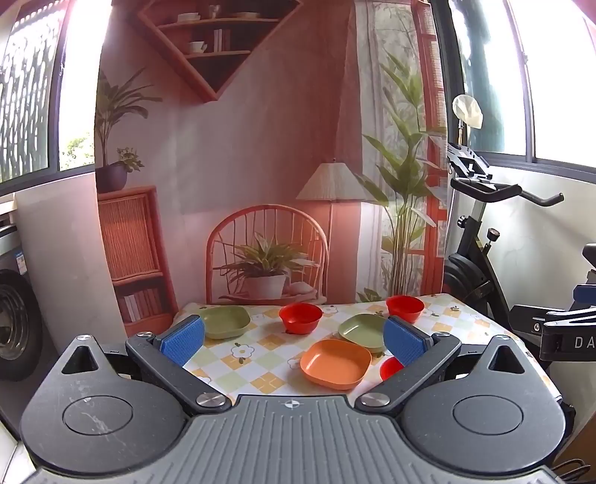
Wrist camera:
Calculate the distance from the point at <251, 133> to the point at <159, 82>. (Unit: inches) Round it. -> 13in.
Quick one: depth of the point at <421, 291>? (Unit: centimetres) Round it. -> 105cm.
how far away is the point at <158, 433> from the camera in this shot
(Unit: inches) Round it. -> 2in.
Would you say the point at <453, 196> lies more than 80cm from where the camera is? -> Yep.
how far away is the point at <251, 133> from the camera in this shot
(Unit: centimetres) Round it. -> 77cm.
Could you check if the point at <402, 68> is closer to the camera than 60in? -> Yep.
